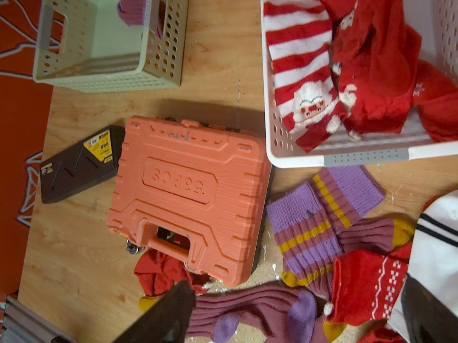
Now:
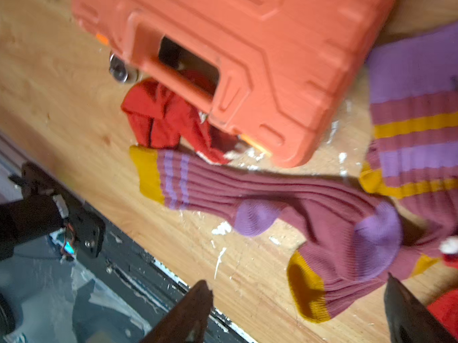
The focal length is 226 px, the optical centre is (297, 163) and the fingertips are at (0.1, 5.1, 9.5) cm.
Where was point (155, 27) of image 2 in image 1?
[154, 223]
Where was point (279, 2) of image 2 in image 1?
[213, 202]
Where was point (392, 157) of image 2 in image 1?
[293, 261]
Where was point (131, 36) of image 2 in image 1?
[141, 231]
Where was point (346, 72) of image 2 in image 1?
[250, 227]
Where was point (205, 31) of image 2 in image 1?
[180, 222]
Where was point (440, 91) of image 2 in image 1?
[303, 219]
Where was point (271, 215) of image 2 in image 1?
[234, 322]
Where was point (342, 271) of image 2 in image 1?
out of view
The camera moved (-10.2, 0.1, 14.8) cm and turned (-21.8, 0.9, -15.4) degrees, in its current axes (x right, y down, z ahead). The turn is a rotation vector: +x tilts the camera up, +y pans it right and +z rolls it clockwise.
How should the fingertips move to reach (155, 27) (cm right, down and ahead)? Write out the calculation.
In image 1: (154, 223)
Lens distortion: small, but non-square pixels can throw off triangulation
Depth: about 19.0 cm
Right of the camera: about -12.0 cm
Down from the camera: about -10.7 cm
From the fingertips = (right, down, depth) - fingertips = (-12.0, -10.7, 19.0) - (0.1, 5.1, 9.5) = (-12.1, -15.8, 9.5) cm
Is that point where the fingertips would close? no
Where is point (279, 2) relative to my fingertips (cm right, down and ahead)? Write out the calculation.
In image 1: (213, 202)
Lens distortion: small, but non-square pixels can throw off triangulation
Depth: about 15.1 cm
Right of the camera: about -1.2 cm
Down from the camera: about -10.1 cm
From the fingertips = (right, down, depth) - fingertips = (-1.2, -10.1, 15.1) - (0.1, 5.1, 9.5) = (-1.3, -15.2, 5.6) cm
Is that point where the fingertips would close? no
